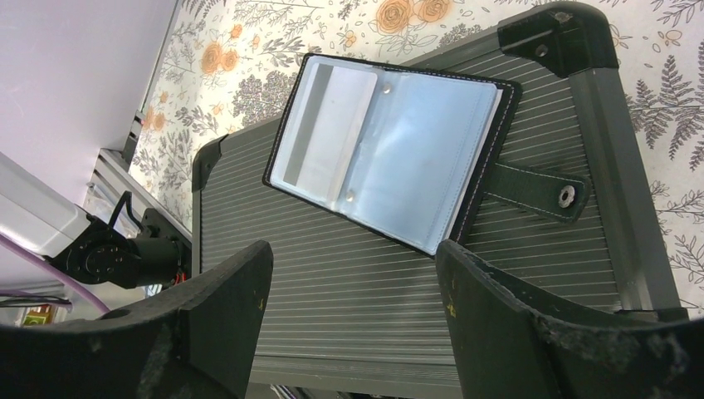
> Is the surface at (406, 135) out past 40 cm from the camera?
nope
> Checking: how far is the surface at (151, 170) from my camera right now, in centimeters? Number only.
55.5
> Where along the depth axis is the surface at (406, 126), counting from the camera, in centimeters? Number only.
21.2
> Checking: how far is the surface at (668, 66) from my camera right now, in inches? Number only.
9.3
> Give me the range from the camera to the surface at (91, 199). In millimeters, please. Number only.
652
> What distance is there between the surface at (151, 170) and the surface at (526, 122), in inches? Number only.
21.7
